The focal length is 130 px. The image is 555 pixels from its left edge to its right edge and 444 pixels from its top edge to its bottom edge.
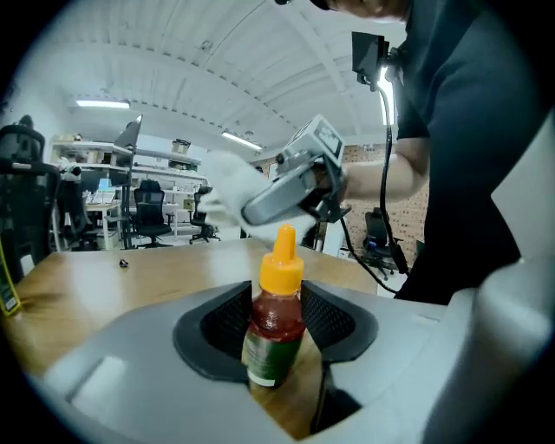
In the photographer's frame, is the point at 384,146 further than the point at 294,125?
No

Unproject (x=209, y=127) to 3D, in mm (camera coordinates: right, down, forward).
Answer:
(-1831, -2471, 2855)

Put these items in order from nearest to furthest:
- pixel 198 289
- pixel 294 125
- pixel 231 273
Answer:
1. pixel 198 289
2. pixel 231 273
3. pixel 294 125

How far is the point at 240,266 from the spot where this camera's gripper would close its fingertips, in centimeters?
30.2

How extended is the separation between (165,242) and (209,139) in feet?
10.344

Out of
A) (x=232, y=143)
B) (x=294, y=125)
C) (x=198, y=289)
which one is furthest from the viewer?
(x=232, y=143)

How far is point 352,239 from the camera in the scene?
2.616m

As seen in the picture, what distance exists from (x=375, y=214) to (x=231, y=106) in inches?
143.52

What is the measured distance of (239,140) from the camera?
2.968 meters

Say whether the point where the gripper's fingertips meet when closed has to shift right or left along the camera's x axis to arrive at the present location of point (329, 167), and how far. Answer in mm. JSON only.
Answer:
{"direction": "right", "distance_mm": 61}

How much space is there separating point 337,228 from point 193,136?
439.7 cm

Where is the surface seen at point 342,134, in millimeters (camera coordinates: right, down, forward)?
(1582, -2066, 2659)

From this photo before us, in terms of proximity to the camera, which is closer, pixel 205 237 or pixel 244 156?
pixel 205 237

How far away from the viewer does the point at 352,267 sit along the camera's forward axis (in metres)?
0.420

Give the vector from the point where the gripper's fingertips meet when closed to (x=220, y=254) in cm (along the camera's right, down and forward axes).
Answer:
(-20.9, 6.9, 32.3)

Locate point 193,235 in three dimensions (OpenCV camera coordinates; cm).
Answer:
(-176.5, 33.0, 247.5)

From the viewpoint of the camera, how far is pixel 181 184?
3530 mm

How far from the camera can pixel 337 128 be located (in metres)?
2.624

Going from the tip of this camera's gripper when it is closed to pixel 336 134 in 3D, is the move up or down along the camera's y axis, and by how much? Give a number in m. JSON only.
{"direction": "up", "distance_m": 0.187}

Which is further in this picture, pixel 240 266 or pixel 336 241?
pixel 336 241

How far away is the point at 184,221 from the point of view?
3.705 meters

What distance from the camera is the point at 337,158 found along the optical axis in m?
0.164

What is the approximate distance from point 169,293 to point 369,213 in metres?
2.780

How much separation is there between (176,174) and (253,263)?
3.224m

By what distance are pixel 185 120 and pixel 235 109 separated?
1.375m

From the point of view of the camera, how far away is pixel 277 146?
4058mm

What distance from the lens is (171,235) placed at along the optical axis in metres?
2.456
